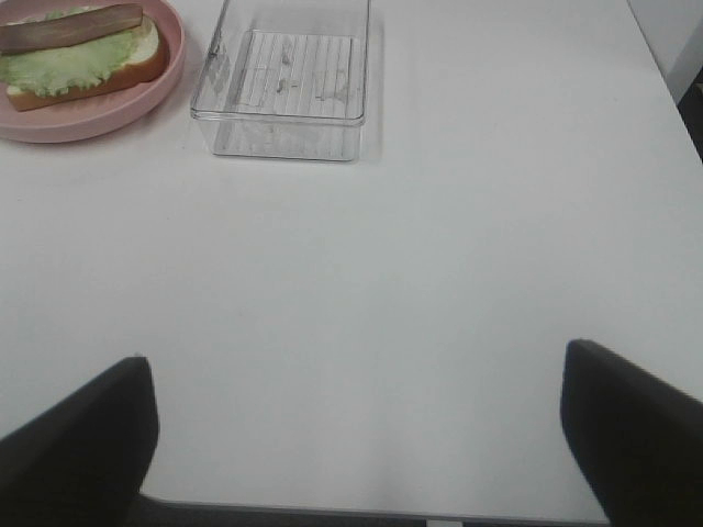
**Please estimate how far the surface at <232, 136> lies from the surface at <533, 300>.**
Around 0.256 meters, point to point.

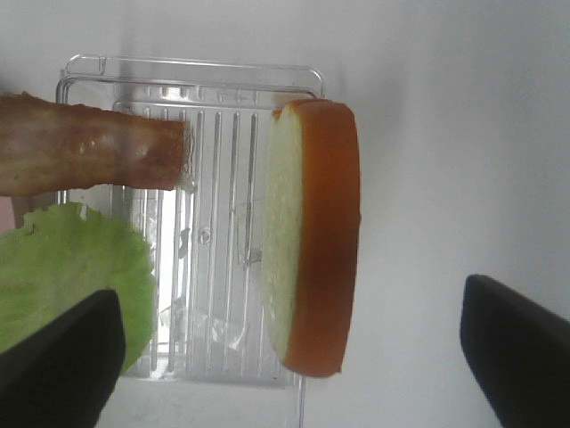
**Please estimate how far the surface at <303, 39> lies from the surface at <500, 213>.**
Around 0.157 meters, point to point.

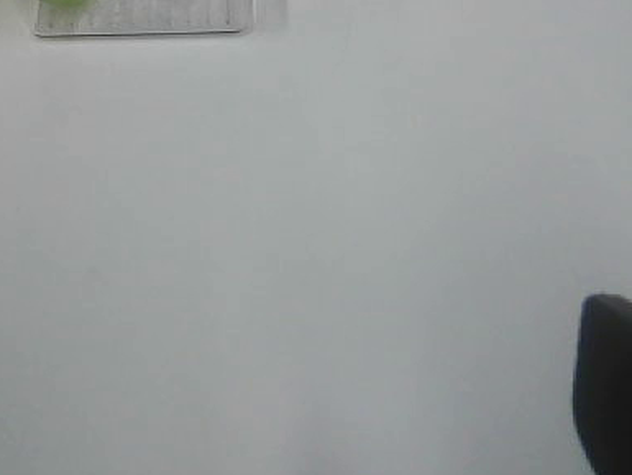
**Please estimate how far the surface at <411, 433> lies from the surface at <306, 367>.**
Around 0.048 meters, point to point.

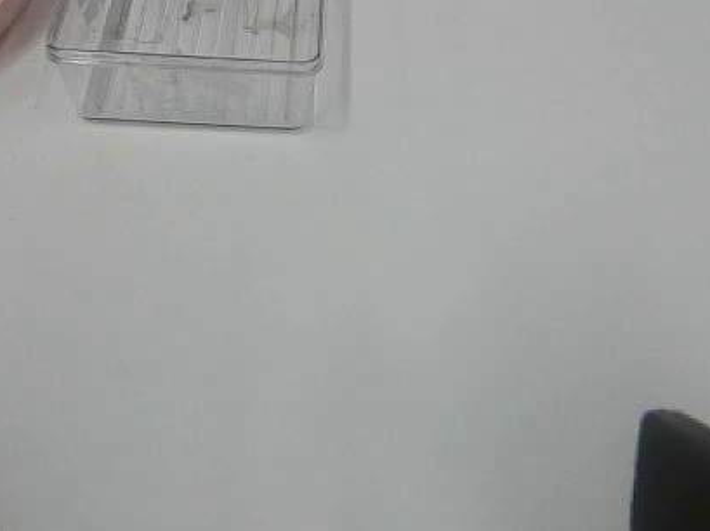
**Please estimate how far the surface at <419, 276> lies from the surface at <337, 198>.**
Around 0.058 meters, point to point.

